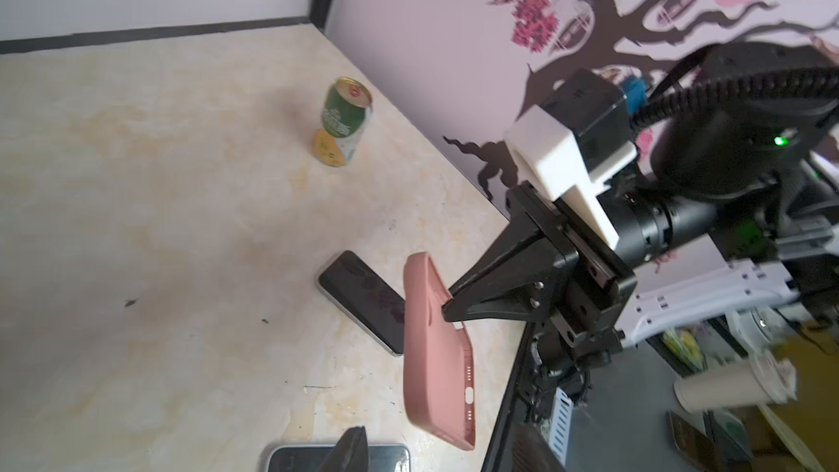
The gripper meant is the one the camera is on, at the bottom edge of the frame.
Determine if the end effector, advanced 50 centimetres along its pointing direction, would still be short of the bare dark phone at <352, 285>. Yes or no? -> No.
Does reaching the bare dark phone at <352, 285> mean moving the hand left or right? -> left
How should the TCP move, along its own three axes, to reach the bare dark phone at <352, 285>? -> Left 11.4 centimetres; down 13.1 centimetres; forward 31.3 centimetres.
